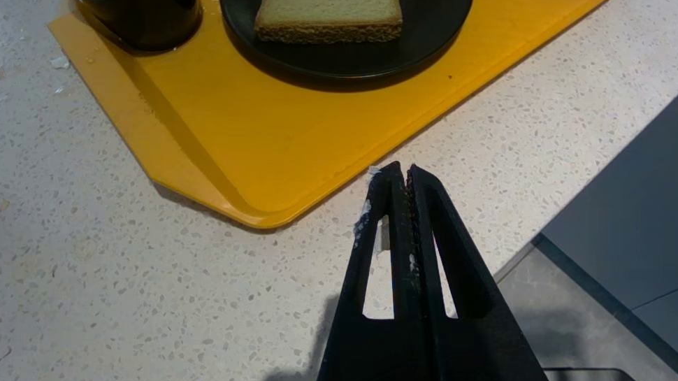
I want to know how far the spot at (89, 189) is from the camera. In cm, please. Use a full sentence.
The spot at (89, 189) is at a depth of 30.6 cm.
I want to know how far the spot at (572, 191) is from the camera. In cm, please. Use a full sentence.
The spot at (572, 191) is at a depth of 29.1 cm.
I want to know how far the spot at (98, 75) is from the camera. In cm, please. Use a full sentence.
The spot at (98, 75) is at a depth of 31.3 cm.
